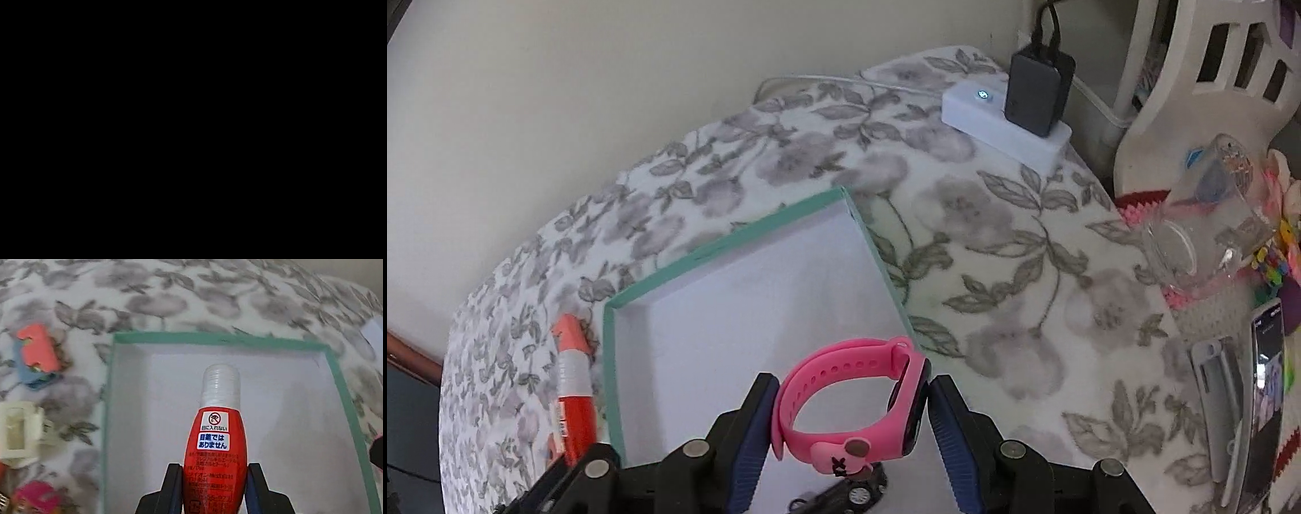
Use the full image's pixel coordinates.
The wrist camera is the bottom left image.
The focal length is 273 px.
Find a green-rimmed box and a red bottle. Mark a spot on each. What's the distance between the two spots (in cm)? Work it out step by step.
Green-rimmed box: pixel (354, 424), depth ~ 24.4 cm
Red bottle: pixel (213, 475), depth ~ 10.6 cm
Difference across the image ~ 14.2 cm
Depth difference = 24.4 - 10.6 = 13.8 cm
Distance = sqrt(difference across the image**2 + depth difference**2) = sqrt(14.2**2 + 13.8**2) = 19.8 cm
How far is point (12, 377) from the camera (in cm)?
21.9
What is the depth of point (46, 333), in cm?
23.5
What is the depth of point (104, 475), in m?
0.20
